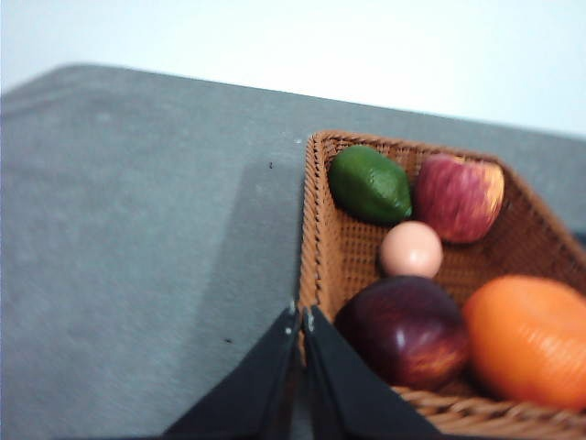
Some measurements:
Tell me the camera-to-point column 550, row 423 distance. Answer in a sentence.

Its depth is about 17.3 cm.

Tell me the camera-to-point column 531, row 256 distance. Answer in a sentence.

Its depth is about 32.1 cm.

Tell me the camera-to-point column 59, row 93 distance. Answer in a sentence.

Its depth is about 54.5 cm.

